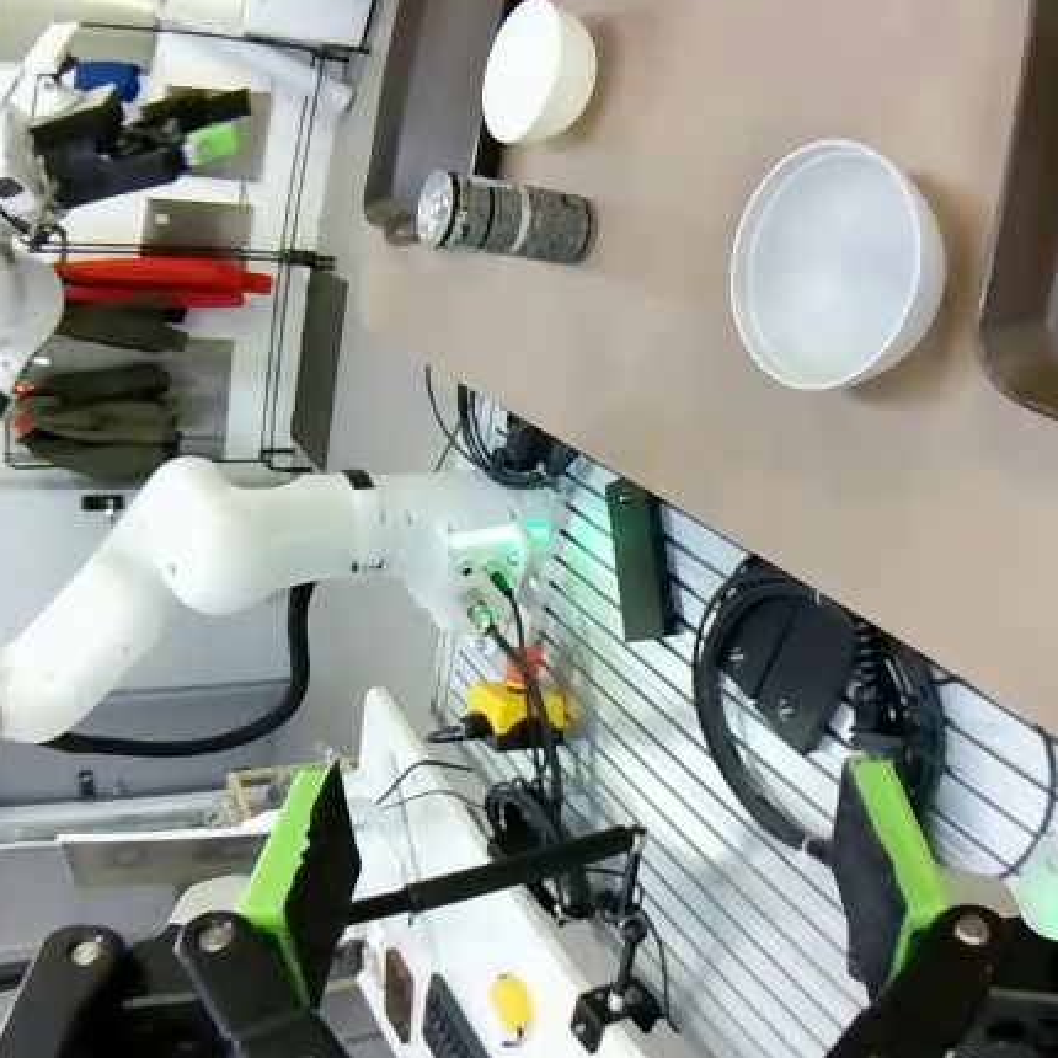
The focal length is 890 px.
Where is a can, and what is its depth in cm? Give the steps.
Pixel: (485, 215)
Edge pixels: (502, 254), (512, 183)
Size in the image = √((512 - 502)² + (254 - 183)²) = 72 px
Actual size ≈ 5.0 cm
Depth = focal length × actual size / size in the image = 890 × 5.0 / 72 = 61.8 cm
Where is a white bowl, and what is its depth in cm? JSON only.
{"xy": [837, 262], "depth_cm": 42.1}
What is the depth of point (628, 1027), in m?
0.759
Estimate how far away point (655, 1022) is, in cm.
77.0
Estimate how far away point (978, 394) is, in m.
0.362
